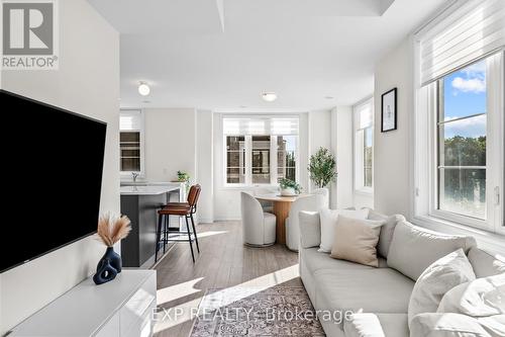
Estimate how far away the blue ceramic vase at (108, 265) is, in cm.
215.0
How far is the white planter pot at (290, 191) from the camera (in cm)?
568.2
